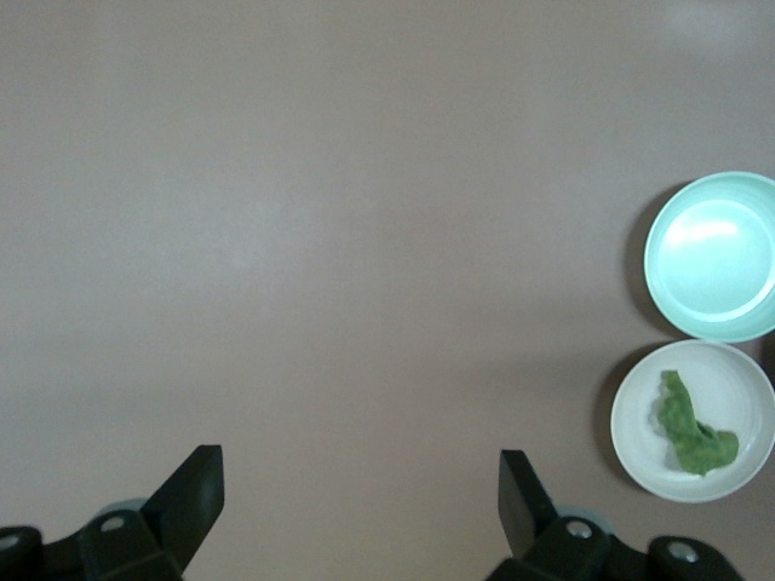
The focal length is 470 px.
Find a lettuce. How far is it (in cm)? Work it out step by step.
Position in the image: (694, 436)
Opposite edges: (659, 398), (721, 466)
Apparent size = √((721 − 659)² + (466 − 398)²) = 92 px
Actual size ≈ 10.7 cm
Depth = focal length × actual size ÷ apparent size = 470 × 10.7 ÷ 92 = 54.7 cm
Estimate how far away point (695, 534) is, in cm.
58.9
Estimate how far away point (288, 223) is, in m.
0.573
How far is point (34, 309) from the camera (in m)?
0.584
